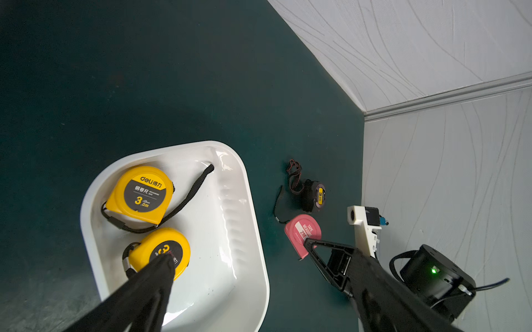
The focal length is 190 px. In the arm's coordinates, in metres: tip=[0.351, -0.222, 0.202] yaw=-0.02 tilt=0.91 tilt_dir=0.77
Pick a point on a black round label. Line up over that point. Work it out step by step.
Black round label: at (169, 247)
Where the gripper would land: (163, 219)
Offset right in the picture ≈ 0.000 m
Offset up in the picture ≈ -0.025 m
Picture right, in the arm's axes = (cos(yaw), sin(yaw)) = (cos(-0.02), sin(-0.02)) = (1.000, -0.020)
Picture up, in the arm's axes = (-sin(yaw), cos(yaw)) = (0.020, 1.000)
Move = offset right · picture right + offset up · picture up = 0.000 · (1.000, -0.020) + (-0.025) · (0.020, 1.000) = (-0.001, -0.025) m
New position = tip + move = (0.351, -0.222) + (-0.001, -0.025) = (0.350, -0.247) m
Length of the move = √((-0.001)² + (-0.025)²) = 0.025 m
Lined up to begin with (within 0.02 m)? 0.025 ≥ 0.02, so no
